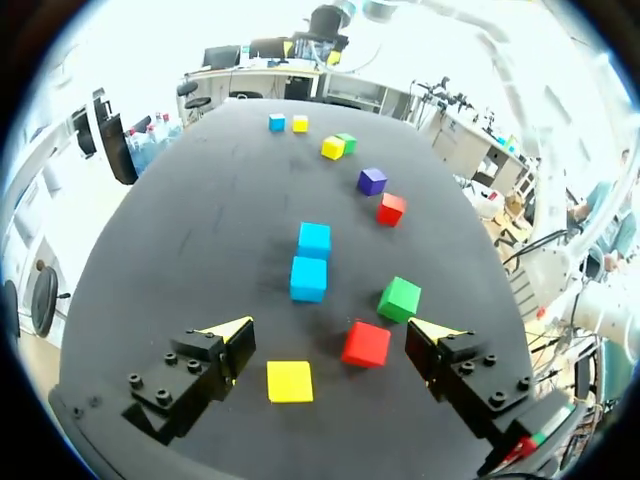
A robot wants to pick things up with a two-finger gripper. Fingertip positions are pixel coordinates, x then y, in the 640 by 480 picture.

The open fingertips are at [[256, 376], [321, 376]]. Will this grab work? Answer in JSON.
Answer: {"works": true}

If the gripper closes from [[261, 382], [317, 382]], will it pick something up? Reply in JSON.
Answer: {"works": true}

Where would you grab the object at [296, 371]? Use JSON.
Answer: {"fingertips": [[256, 382], [321, 380]]}

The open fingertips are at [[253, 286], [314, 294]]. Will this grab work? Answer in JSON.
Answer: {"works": false, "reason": "finger_hits_object"}

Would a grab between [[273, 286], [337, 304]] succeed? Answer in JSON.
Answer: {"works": true}

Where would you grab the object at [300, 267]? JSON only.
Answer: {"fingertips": [[280, 280], [333, 286]]}

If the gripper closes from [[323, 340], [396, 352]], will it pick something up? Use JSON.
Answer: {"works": true}

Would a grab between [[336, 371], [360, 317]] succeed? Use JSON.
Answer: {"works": true}

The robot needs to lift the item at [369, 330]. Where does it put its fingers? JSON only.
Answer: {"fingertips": [[333, 339], [388, 355]]}

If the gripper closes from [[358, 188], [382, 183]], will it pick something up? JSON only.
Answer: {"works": true}

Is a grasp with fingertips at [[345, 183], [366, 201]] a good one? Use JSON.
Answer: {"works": false, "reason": "misses"}

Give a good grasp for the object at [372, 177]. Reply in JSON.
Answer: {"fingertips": [[344, 182], [393, 188]]}

